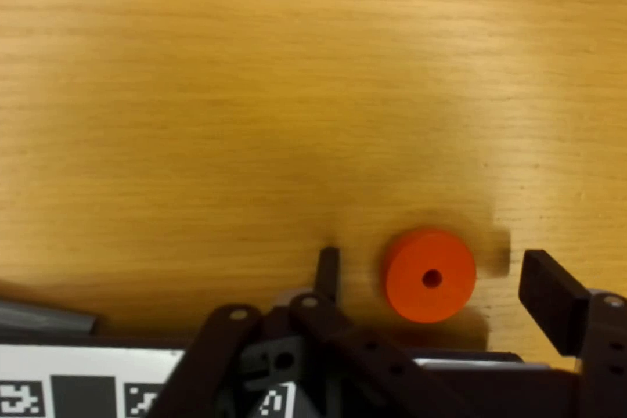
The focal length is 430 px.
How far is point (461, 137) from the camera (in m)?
0.159
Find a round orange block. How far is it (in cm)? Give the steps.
Location: (429, 271)
Opposite edges: (429, 228), (429, 322)
Size in pixels = 322 − 228 = 94 px
Real size ≈ 3.7 cm
Depth = focal length × real size ÷ size in pixels = 430 × 3.7 ÷ 94 = 16.9 cm
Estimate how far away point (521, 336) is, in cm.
18.5
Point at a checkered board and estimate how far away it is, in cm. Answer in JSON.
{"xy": [44, 381], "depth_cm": 14.0}
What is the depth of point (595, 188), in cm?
17.2
